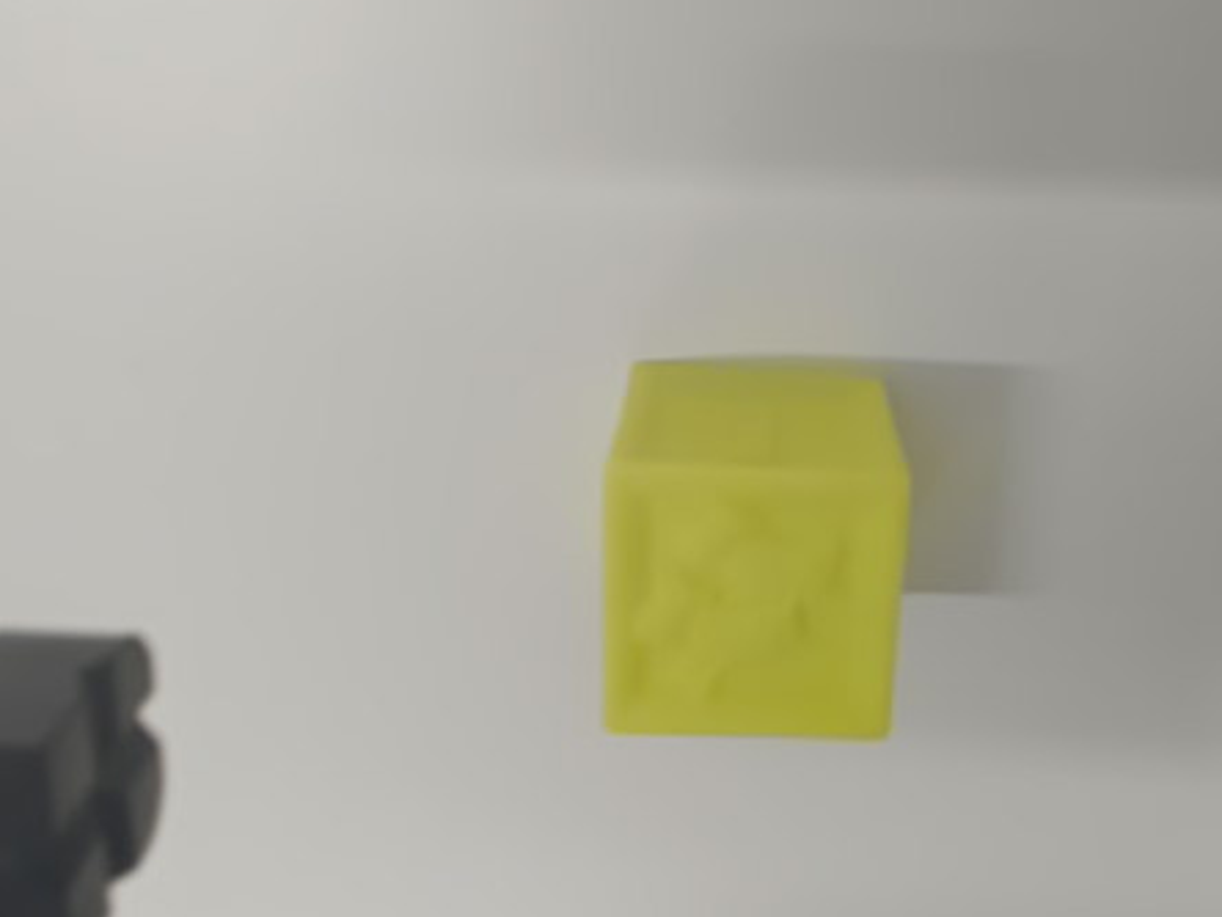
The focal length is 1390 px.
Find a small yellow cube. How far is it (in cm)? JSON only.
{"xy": [758, 480], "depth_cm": 24.7}
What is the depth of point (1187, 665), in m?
0.317
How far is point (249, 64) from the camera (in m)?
0.280
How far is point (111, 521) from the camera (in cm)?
31.0
